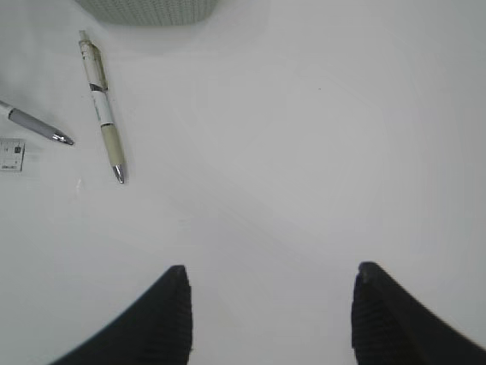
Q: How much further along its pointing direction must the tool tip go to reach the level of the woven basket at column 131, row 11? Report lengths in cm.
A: 31 centimetres or so.
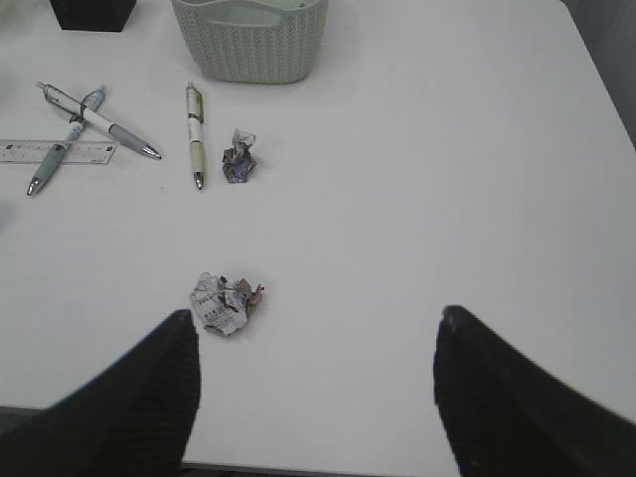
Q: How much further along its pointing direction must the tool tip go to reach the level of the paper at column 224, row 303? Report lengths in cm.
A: 19 centimetres or so.
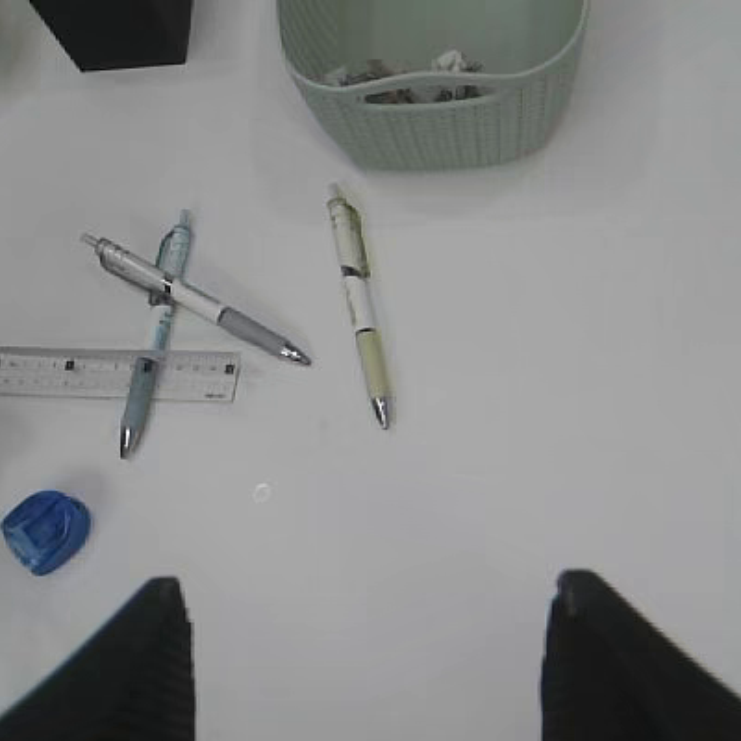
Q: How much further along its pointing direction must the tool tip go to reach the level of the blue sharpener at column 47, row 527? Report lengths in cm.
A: 32 centimetres or so.
